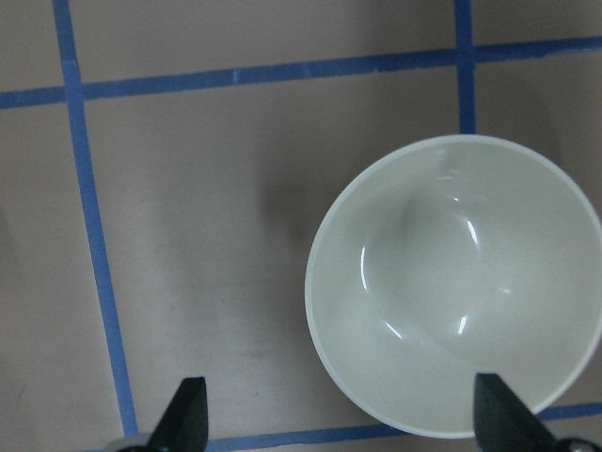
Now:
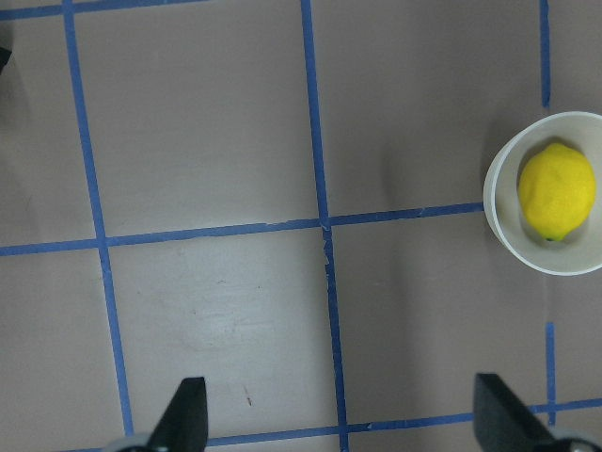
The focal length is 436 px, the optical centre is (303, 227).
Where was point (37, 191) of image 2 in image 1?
[31, 378]
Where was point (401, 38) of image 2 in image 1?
out of view
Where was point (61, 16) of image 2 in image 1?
[64, 105]
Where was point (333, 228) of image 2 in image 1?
hidden
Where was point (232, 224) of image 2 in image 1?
[337, 424]
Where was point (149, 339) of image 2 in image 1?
out of view
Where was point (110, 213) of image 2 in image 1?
[146, 410]
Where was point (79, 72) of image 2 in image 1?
[93, 195]
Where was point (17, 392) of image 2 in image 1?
out of view
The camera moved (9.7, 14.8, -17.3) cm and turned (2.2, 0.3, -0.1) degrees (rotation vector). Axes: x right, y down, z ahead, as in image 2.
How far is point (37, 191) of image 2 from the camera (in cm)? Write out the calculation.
In image 1: (31, 378)
Lens distortion: small
Without the rotation = (31, 378) rotated by (-2.2, -0.3, 0.1) degrees = (24, 397)
Disparity in y = 397 − 191 = 206 px
Pixels from centre = 397 − 227 = 170 px
Depth = (focal length × move down − pixels from centre × move ahead) ÷ disparity = (436 × 14.8 − 170 × (-17.3)) ÷ 206 = (6452.8 − (-2941)) ÷ 206 = 9393.8 ÷ 206 = 45.6 cm
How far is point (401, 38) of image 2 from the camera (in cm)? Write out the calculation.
In image 1: out of view, so can't triangulate
Depth by eye ≈ 44.5 cm
